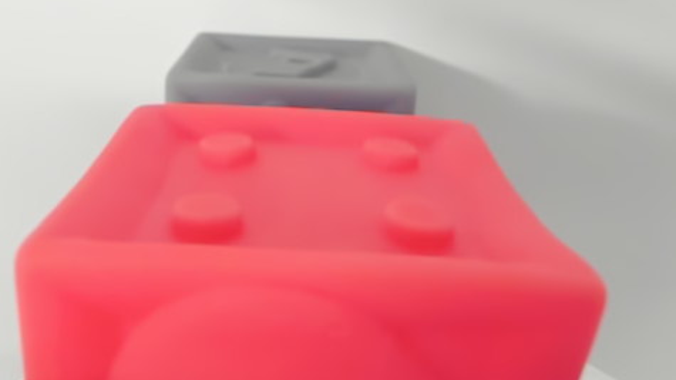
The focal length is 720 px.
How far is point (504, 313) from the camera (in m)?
0.070
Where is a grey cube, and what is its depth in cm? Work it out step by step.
Position in the image: (225, 67)
Opposite edges: (174, 66), (411, 78)
Size in pixels = √((411 − 174)² + (78 − 66)²) = 237 px
Physical size ≈ 5.3 cm
Distance = focal length × physical size ÷ size in pixels = 720 × 5.3 ÷ 237 = 16.1 cm
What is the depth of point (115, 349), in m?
0.070
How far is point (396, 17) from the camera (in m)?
0.201
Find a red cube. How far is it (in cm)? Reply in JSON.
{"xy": [262, 285], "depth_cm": 6.7}
